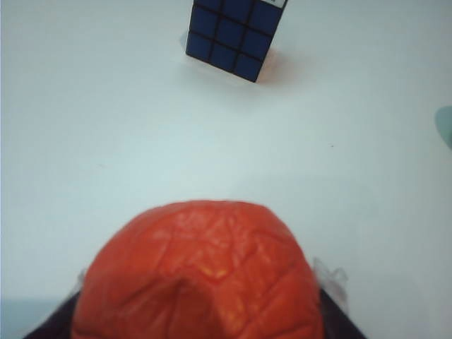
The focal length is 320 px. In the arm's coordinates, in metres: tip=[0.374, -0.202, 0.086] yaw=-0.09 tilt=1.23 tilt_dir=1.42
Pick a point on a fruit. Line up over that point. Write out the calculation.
Fruit: pixel (198, 247)
Where the gripper would land: (200, 298)
Offset right in the picture ~ -0.003 m
Offset up in the picture ~ 0.005 m
Picture right, in the arm's axes = (cos(yaw), sin(yaw)) = (cos(-0.09), sin(-0.09)) = (0.996, -0.090)
Picture up, in the arm's axes = (-sin(yaw), cos(yaw)) = (0.090, 0.996)
Move = offset right * picture right + offset up * picture up = -0.003 * (0.996, -0.090) + 0.005 * (0.090, 0.996) = (-0.003, 0.005) m
New position = tip + move = (0.374, -0.202) + (-0.003, 0.005) = (0.371, -0.197) m
Length of the move = sqrt((-0.003)**2 + 0.005**2) = 0.006 m
Lined up before moving (within 0.02 m)? 0.006 < 0.02, so yes
